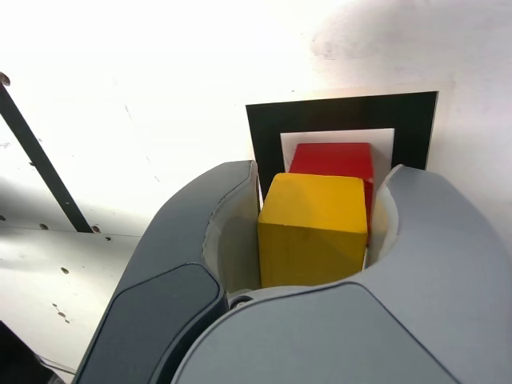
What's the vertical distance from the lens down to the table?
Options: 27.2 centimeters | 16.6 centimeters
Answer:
16.6 centimeters
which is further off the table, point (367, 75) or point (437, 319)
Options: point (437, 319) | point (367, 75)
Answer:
point (437, 319)
